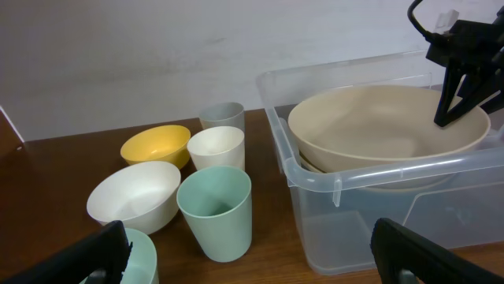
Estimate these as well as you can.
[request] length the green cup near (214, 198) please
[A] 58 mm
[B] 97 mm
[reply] B
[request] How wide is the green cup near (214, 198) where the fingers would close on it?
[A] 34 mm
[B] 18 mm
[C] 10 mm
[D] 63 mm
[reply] D
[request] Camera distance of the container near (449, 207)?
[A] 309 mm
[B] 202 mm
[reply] B
